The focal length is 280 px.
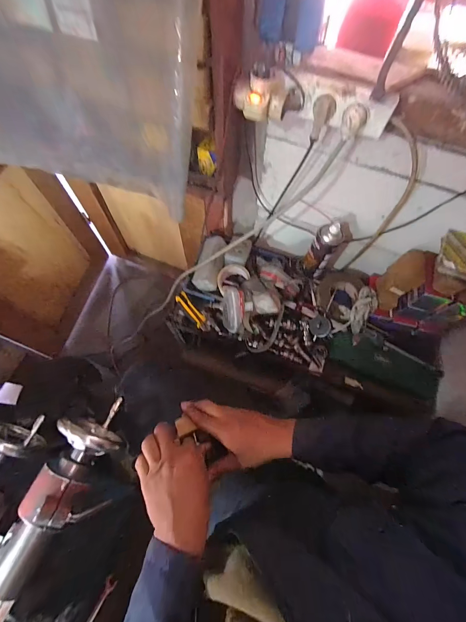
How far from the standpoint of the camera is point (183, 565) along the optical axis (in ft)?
1.066

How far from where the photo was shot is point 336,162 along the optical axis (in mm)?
583

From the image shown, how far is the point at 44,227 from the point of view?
1.014m

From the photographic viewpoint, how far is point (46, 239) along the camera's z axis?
3.400ft

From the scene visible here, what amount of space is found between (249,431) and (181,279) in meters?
0.507

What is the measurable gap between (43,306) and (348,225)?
1.148 m

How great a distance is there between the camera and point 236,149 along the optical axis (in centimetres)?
59.8

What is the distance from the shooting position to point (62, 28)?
410mm

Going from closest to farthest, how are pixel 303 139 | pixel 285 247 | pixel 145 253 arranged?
pixel 303 139, pixel 285 247, pixel 145 253

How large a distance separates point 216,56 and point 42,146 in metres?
0.481

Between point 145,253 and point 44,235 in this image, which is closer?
point 44,235

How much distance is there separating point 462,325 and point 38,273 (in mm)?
1348

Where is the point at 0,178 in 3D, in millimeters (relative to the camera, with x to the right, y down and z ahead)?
(-689, -391, 820)

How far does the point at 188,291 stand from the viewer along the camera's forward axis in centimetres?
78.2

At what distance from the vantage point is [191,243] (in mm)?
1049

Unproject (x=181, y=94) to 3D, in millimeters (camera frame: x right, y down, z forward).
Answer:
(-73, -311, 398)

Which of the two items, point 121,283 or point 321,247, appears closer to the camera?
point 321,247

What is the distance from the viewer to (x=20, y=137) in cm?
62.9

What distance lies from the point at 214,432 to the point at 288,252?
0.643m

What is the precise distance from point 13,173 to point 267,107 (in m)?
0.838

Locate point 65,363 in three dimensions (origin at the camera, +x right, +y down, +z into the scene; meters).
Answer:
(-0.621, 0.192, 1.024)

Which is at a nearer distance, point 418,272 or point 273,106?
point 273,106

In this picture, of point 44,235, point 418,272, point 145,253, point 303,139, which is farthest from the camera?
point 145,253
